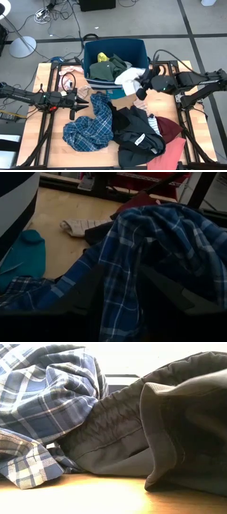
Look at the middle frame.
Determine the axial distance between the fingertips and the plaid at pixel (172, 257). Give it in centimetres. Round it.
6 cm
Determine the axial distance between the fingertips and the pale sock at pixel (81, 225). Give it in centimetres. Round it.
36 cm
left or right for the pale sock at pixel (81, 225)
left
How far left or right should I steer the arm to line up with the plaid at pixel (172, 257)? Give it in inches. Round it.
2 in to the right
